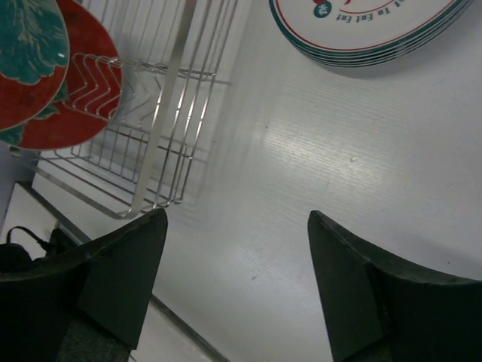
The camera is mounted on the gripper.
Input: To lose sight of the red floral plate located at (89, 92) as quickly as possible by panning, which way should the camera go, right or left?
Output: right
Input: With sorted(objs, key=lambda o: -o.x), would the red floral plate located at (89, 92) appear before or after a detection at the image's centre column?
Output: after
